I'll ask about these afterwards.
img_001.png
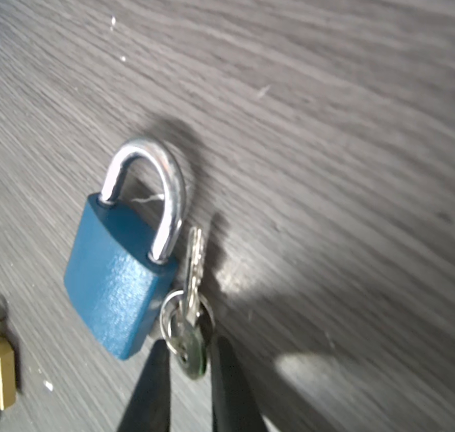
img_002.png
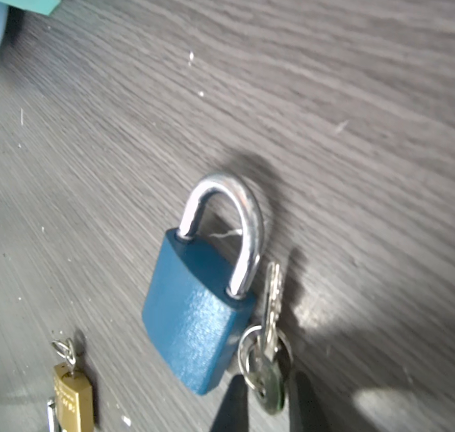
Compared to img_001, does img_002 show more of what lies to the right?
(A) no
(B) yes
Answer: A
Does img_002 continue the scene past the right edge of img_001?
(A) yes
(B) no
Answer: B
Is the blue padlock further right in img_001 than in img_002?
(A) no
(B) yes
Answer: A
